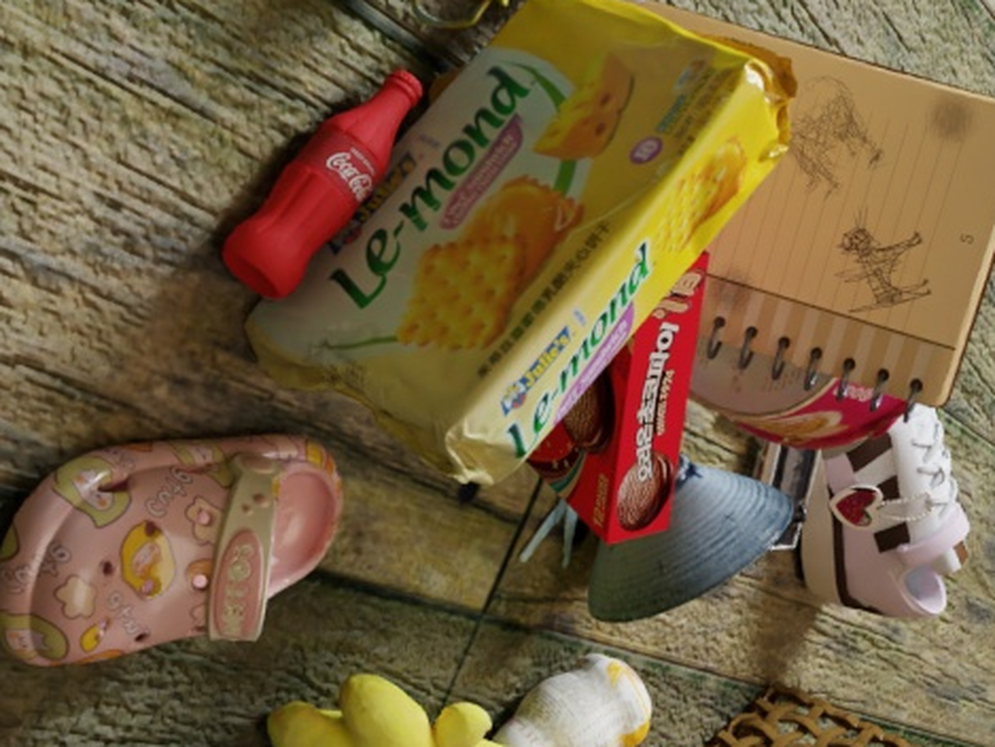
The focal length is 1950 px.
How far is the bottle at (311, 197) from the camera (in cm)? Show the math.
Edges: (414, 75), (243, 284)
Physical size ≈ 11.9 cm
Apparent size = sqrt((414 - 243)^2 + (284 - 75)^2) = 270 px
Distance = focal length * physical size / apparent size = 1950 * 11.9 / 270 = 85.9 cm
